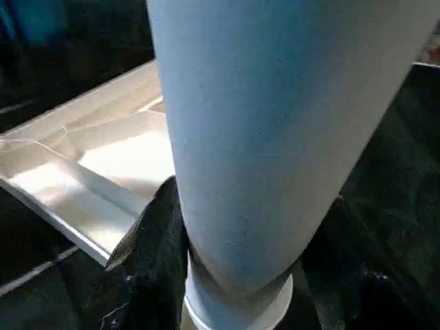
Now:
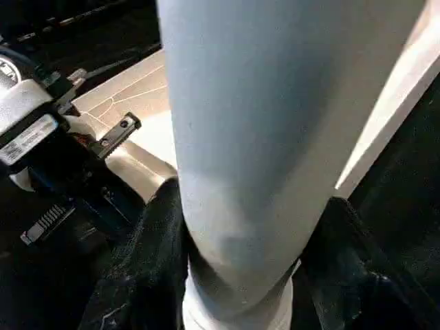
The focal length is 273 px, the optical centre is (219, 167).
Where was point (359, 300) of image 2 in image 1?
on the gripper
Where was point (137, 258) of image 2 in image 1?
on the gripper
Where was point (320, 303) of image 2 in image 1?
on the gripper
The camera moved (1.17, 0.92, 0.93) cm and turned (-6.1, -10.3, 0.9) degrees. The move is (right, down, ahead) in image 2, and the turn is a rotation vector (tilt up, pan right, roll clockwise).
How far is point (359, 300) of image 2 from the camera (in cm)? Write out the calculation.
In image 1: it moves with the camera, so can't triangulate
Depth by eye ≈ 6.3 cm
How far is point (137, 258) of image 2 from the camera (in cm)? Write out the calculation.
In image 1: it moves with the camera, so can't triangulate
Depth by eye ≈ 6.2 cm
